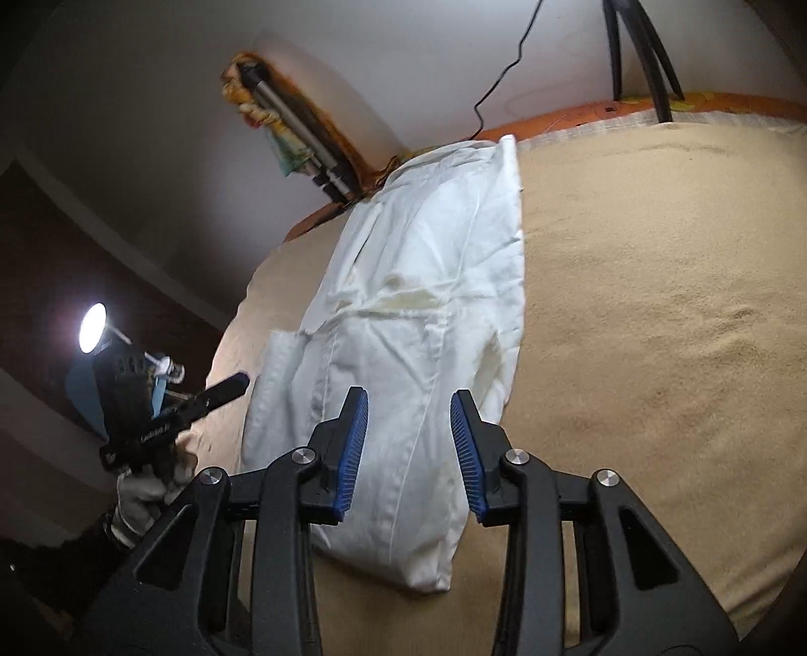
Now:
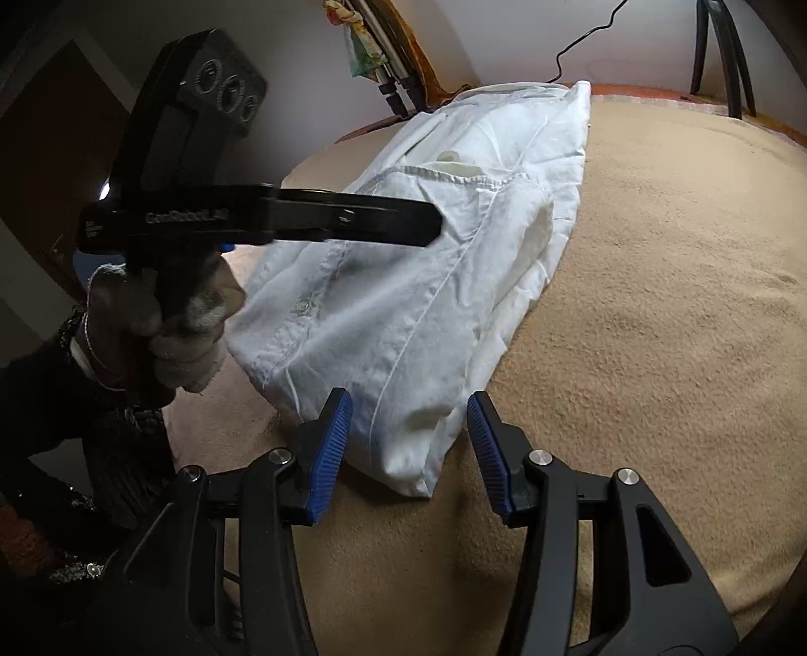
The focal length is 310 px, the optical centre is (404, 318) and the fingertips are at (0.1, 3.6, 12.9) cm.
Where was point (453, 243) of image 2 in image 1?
[416, 390]
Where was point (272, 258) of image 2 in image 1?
[262, 401]
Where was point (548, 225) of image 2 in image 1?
[496, 352]
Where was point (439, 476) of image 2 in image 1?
[451, 574]
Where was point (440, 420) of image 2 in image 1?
[439, 543]
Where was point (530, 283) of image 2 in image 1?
[490, 412]
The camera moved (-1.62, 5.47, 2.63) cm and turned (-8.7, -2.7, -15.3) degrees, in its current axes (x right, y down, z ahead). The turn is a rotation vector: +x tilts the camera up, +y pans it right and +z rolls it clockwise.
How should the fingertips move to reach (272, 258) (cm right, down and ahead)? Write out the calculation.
Match in image 1: (262, 401)
Lens distortion: too large to triangulate
Estimated depth ≈ 26.9 cm
Right of the camera ≈ -12.4 cm
Down from the camera ≈ -5.7 cm
From the fingertips = (right, down, depth) - fingertips = (-12.4, -5.7, 26.9) - (0.1, 3.6, 12.9) = (-12.5, -9.3, 14.0) cm
If I closed now, would that point be between the fingertips? no
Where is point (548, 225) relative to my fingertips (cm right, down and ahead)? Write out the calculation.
Match in image 1: (496, 352)
Lens distortion: too large to triangulate
Estimated depth ≈ 13.9 cm
Right of the camera ≈ 7.3 cm
Down from the camera ≈ -4.7 cm
From the fingertips = (right, down, depth) - fingertips = (7.3, -4.7, 13.9) - (0.1, 3.6, 12.9) = (7.2, -8.3, 1.0) cm
If I closed now, would that point be between the fingertips? no
